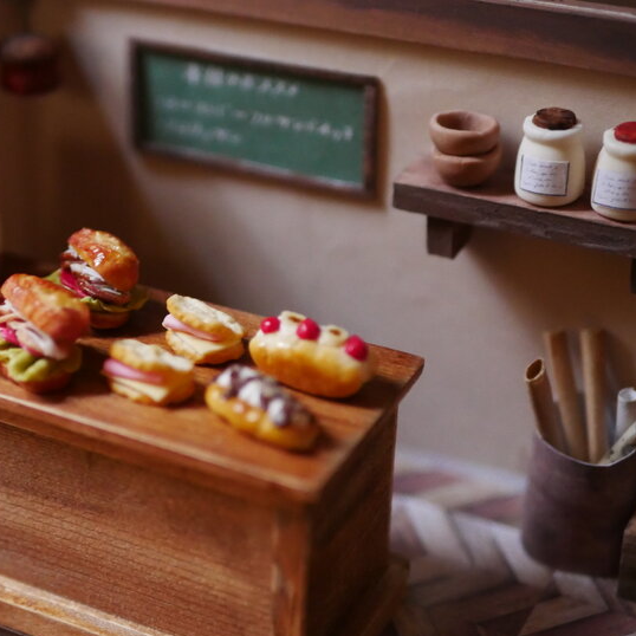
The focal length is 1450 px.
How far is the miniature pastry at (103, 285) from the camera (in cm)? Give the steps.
Edges: (69, 237), (135, 311)
Real span ~ 2.3 cm
Span in pixels = sqrt((135 - 69)**2 + (311 - 237)**2) = 99 px
Distance = focal length * real span / span in pixels = 1450 * 2.3 / 99 = 33.7 cm
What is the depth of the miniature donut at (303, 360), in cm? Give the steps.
Edges: (252, 336), (371, 376)
Real span ~ 2.6 cm
Span in pixels = sqrt((371 - 252)**2 + (376 - 336)**2) = 126 px
Distance = focal length * real span / span in pixels = 1450 * 2.6 / 126 = 29.9 cm
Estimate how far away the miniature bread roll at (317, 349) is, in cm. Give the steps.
Edges: (252, 337), (371, 376)
Real span ~ 2.7 cm
Span in pixels = sqrt((371 - 252)**2 + (376 - 337)**2) = 125 px
Distance = focal length * real span / span in pixels = 1450 * 2.7 / 125 = 31.3 cm
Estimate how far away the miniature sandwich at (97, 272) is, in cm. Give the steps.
Edges: (69, 237), (135, 311)
Real span ~ 2.3 cm
Span in pixels = sqrt((135 - 69)**2 + (311 - 237)**2) = 99 px
Distance = focal length * real span / span in pixels = 1450 * 2.3 / 99 = 33.7 cm
